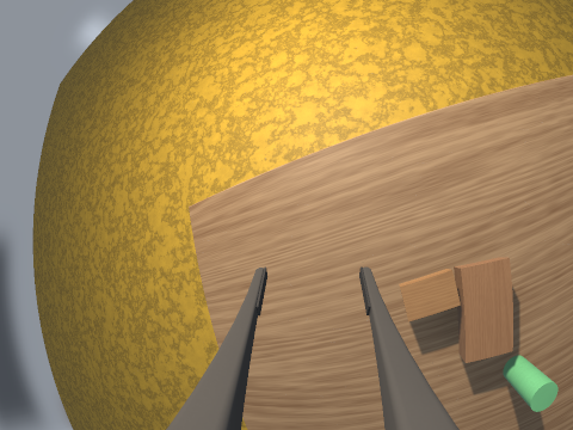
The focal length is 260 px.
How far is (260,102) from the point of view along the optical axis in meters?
1.251

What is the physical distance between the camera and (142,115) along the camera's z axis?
5.494 feet

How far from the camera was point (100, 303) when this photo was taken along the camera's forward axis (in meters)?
1.609

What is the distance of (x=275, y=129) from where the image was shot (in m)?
1.191

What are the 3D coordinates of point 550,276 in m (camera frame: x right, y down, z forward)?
(0.312, 0.074, 0.190)

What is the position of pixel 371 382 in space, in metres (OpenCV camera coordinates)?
(0.099, 0.203, 0.259)

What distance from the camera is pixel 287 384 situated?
0.979ft

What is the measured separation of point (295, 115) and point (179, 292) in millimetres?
1073

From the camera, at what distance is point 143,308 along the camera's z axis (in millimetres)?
1390

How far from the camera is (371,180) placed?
0.296 meters

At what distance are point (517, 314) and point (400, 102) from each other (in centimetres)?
100.8

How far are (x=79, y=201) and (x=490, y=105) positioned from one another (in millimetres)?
2802

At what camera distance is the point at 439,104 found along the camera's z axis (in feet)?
2.985

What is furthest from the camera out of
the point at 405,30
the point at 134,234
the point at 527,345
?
the point at 134,234

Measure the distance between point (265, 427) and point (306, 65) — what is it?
4.597 ft

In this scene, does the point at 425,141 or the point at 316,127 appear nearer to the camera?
the point at 425,141
